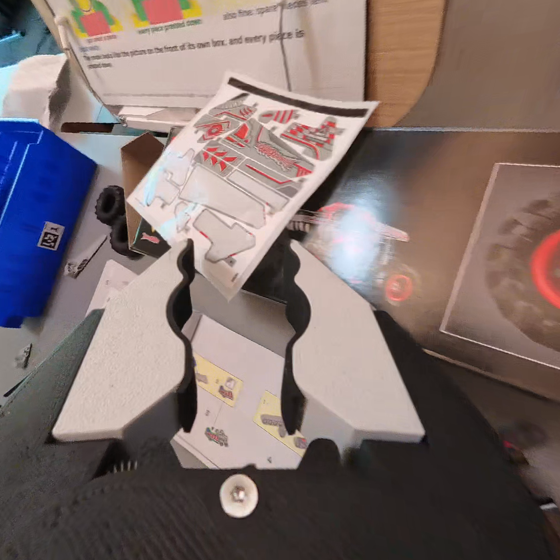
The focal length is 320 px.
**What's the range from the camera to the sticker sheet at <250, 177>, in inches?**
6.7 in

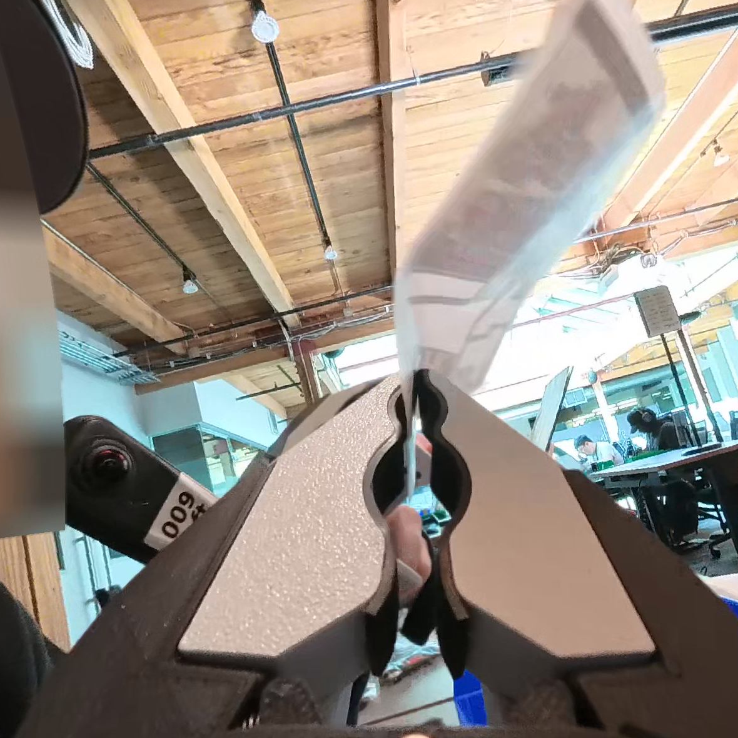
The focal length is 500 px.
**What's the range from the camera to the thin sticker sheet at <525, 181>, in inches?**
4.1 in

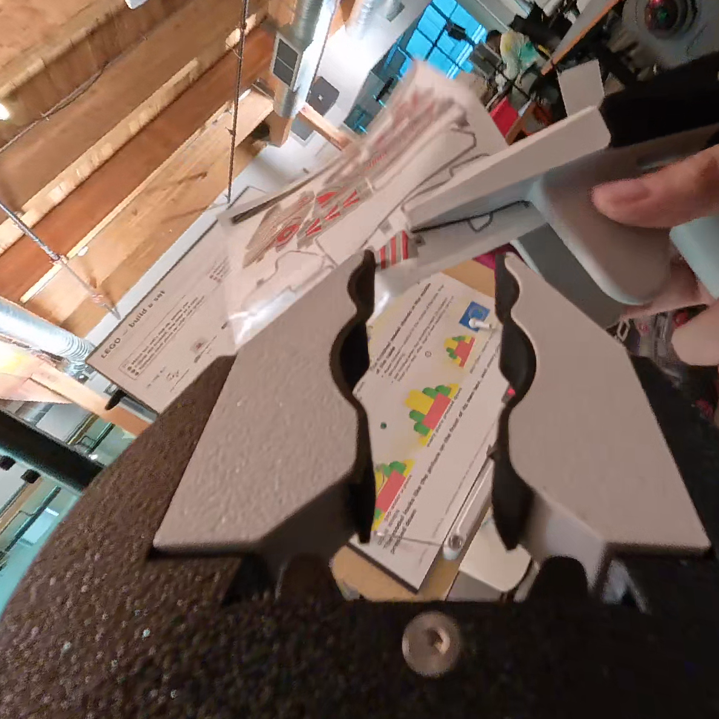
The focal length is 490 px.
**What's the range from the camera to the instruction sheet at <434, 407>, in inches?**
19.3 in

